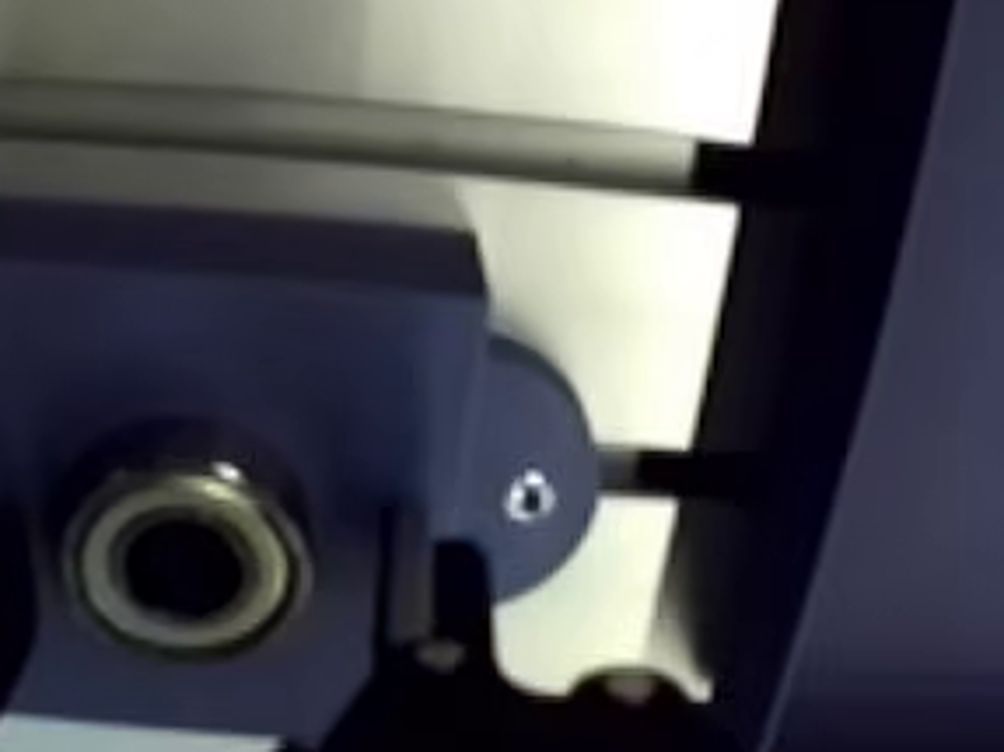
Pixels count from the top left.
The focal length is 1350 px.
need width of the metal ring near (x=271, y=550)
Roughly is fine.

32 mm

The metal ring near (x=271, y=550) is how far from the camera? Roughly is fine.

172 mm

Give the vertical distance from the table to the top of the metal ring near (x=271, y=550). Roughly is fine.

33 mm

